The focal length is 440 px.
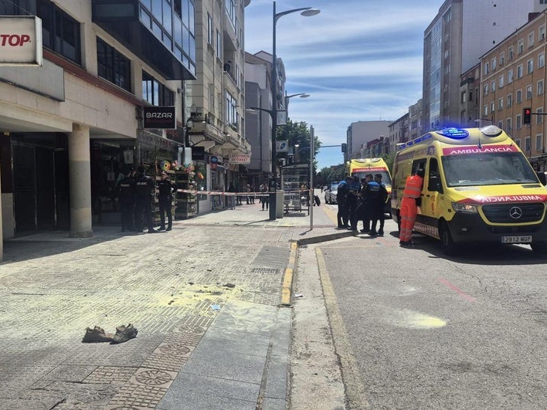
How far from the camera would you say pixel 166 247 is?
395 inches

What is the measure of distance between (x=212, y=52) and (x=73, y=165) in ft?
46.0

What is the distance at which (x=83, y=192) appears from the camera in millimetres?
11301

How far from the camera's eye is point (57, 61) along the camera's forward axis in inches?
376

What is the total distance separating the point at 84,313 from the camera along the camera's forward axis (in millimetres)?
4980

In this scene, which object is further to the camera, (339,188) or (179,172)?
(179,172)

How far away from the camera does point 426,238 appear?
12.1 metres

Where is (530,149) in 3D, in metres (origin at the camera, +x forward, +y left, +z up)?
(46.53, -27.47, 5.95)

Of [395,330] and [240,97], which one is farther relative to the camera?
[240,97]

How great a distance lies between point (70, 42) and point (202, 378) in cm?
1027

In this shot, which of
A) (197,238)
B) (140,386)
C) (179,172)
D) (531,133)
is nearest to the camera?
(140,386)

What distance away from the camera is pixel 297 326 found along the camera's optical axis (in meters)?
5.01

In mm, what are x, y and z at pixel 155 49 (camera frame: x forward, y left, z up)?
(13683, 3683, 4878)

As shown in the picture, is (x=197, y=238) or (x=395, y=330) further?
(x=197, y=238)

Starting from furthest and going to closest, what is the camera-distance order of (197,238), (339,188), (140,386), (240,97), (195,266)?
(240,97), (339,188), (197,238), (195,266), (140,386)

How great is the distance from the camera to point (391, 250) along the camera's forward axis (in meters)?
10.2

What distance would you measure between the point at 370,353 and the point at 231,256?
513 centimetres

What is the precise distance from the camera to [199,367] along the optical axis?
11.9 feet

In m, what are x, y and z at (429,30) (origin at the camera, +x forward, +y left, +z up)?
(78.99, -28.35, 31.65)

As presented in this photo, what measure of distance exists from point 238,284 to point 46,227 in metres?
9.03

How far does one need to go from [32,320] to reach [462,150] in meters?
8.69

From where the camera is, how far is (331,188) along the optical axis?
3537cm

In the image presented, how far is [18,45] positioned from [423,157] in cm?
865
